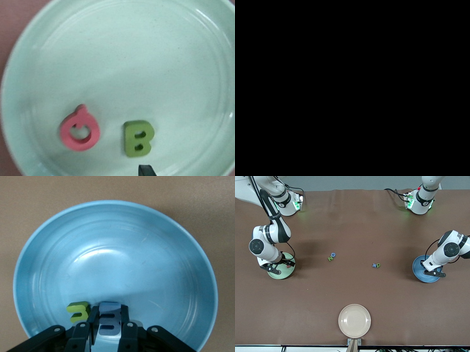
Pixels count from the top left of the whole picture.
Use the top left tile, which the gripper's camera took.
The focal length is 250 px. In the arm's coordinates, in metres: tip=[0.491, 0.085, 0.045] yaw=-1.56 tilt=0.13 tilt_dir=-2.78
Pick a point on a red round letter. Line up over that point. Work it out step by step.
Red round letter: at (80, 130)
Where the gripper would land: (65, 140)
Offset right in the picture ≈ 0.013 m
Offset up in the picture ≈ 0.007 m
Picture right, in the arm's axes = (cos(yaw), sin(yaw)) = (cos(-1.56), sin(-1.56)) = (0.011, -1.000)
Picture up, in the arm's axes = (-sin(yaw), cos(yaw)) = (1.000, 0.011)
Move = offset right * picture right + offset up * picture up = 0.013 * (0.011, -1.000) + 0.007 * (1.000, 0.011) = (0.007, -0.013) m
Target = tip + move = (0.491, 0.085) + (0.007, -0.013) = (0.498, 0.072) m
Length of the move = sqrt(0.007^2 + (-0.013)^2) = 0.015 m
Lined up before the move (within 0.02 m)? 0.015 < 0.02, so yes
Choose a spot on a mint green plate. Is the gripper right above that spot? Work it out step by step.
Mint green plate: at (208, 40)
Where the gripper would land: (65, 140)
Offset right in the picture ≈ 0.115 m
Offset up in the picture ≈ 0.080 m
Picture right, in the arm's axes = (cos(yaw), sin(yaw)) = (cos(-1.56), sin(-1.56)) = (0.011, -1.000)
Picture up, in the arm's axes = (-sin(yaw), cos(yaw)) = (1.000, 0.011)
Move = offset right * picture right + offset up * picture up = 0.115 * (0.011, -1.000) + 0.080 * (1.000, 0.011) = (0.081, -0.114) m
Target = tip + move = (0.491, 0.085) + (0.081, -0.114) = (0.572, -0.029) m
Length of the move = sqrt(0.081^2 + (-0.114)^2) = 0.140 m
Lined up (within 0.02 m)? 0.140 >= 0.02, so no
